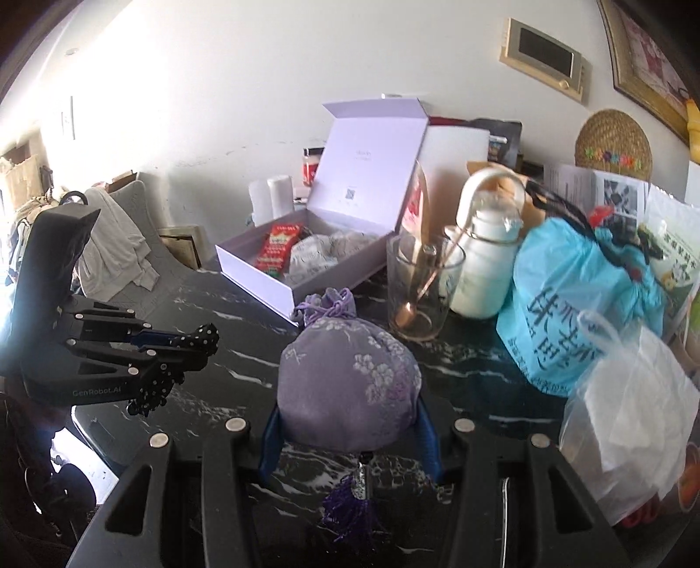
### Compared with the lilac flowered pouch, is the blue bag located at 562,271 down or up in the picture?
up

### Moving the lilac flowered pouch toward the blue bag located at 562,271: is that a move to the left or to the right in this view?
right

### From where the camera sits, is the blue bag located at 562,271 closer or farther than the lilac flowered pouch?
farther

